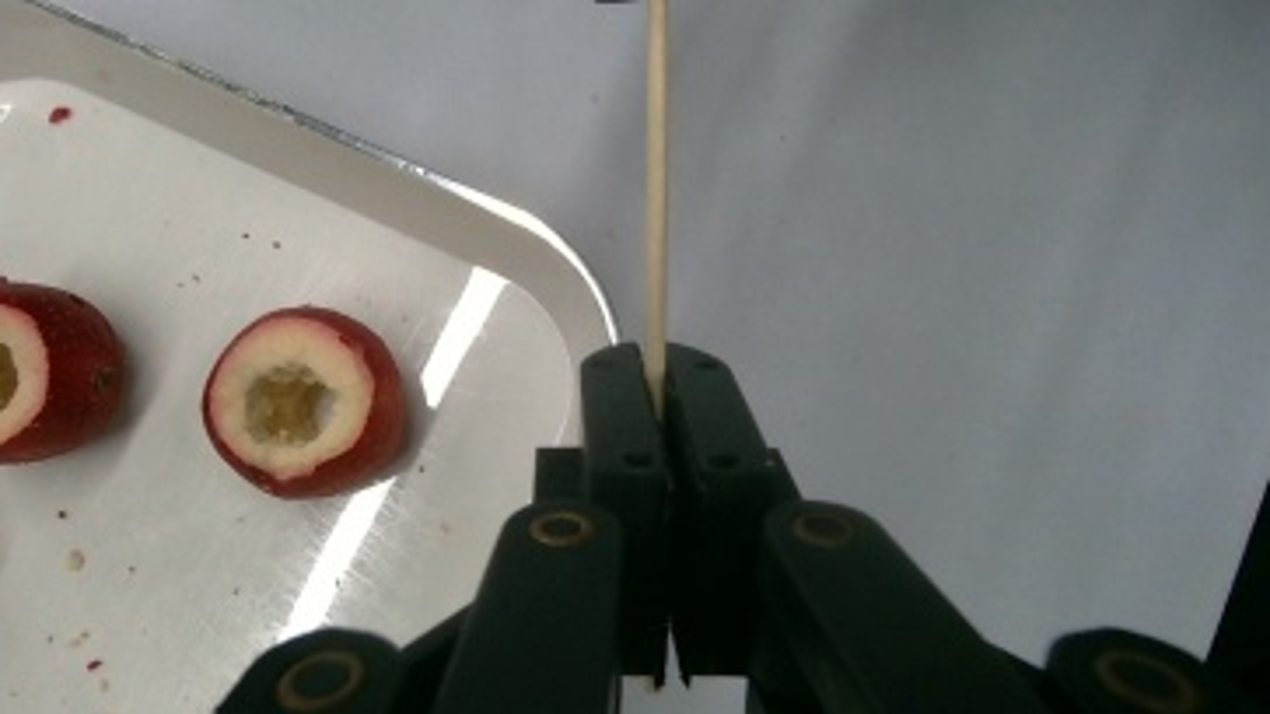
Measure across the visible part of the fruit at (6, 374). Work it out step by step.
Physical size: about 2.8 cm
Opposite edges: (6, 281), (6, 460)
Apparent size = 460 - 281 = 179 px
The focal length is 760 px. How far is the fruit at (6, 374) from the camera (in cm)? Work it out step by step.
Depth = focal length * physical size / apparent size = 760 * 2.8 / 179 = 11.9 cm
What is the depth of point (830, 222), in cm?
14.4
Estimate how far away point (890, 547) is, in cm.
6.4
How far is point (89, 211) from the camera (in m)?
0.14
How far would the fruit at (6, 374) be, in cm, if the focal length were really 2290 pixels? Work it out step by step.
Depth = focal length * physical size / apparent size = 2290 * 2.8 / 179 = 35.8 cm
